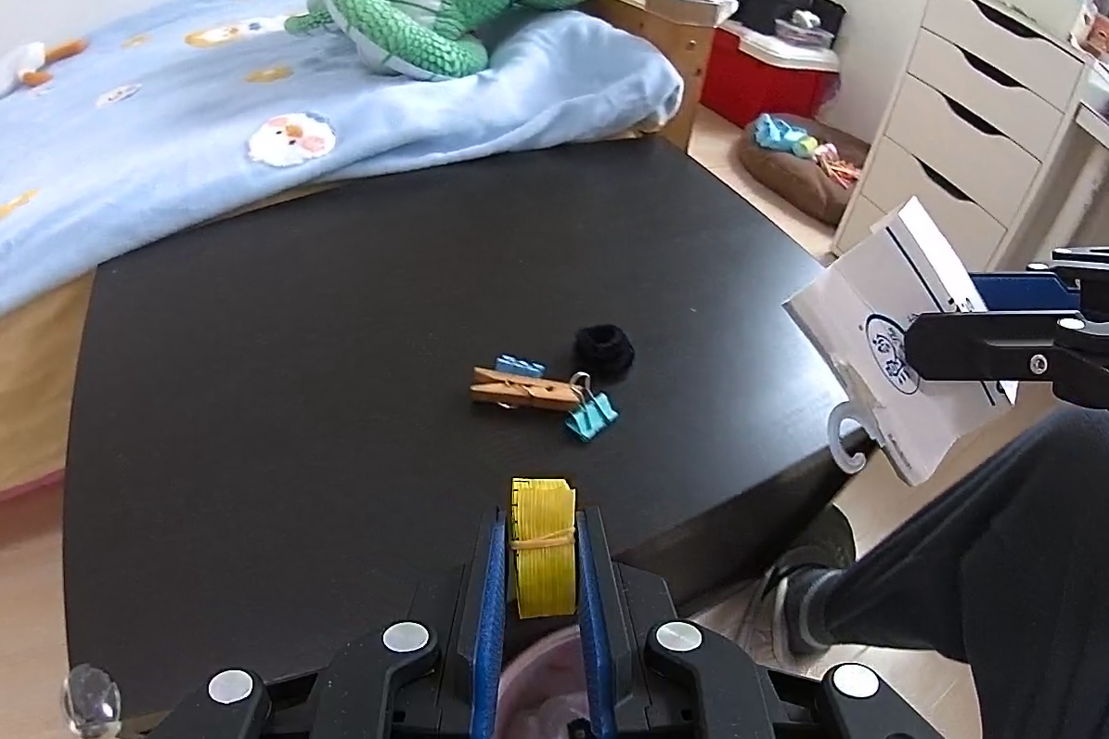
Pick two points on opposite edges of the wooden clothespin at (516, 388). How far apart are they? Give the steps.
Actual size ≈ 6.2 cm
Endpoints: (472, 383), (581, 397)
Size in the image = √((581 − 472)² + (397 − 383)²) = 110 px
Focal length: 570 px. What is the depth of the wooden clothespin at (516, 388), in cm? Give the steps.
Depth = focal length × actual size / size in the image = 570 × 6.2 / 110 = 32.1 cm
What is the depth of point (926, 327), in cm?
12.5
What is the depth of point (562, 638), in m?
0.400
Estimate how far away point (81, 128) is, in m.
0.543
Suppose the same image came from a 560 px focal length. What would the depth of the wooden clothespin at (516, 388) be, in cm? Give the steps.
Depth = focal length × actual size / size in the image = 560 × 6.2 / 110 = 31.6 cm
